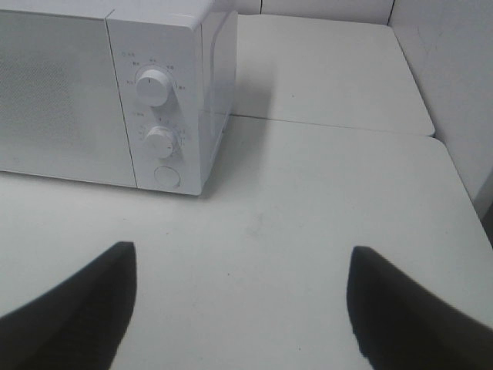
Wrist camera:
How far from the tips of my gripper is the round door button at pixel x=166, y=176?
approximately 42 cm
